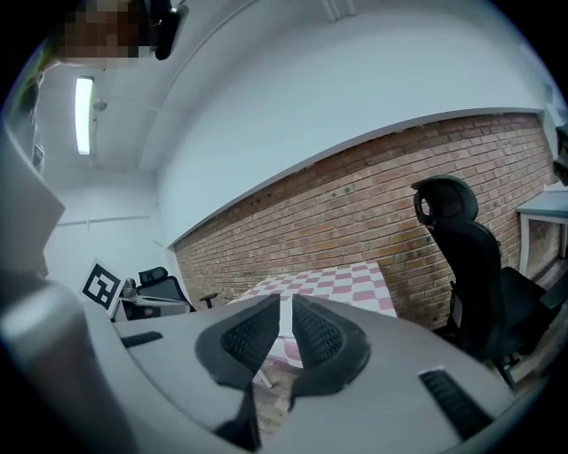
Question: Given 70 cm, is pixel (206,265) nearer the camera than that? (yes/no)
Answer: no

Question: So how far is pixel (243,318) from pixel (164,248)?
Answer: 314.1 cm

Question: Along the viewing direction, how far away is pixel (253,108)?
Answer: 84.7 cm

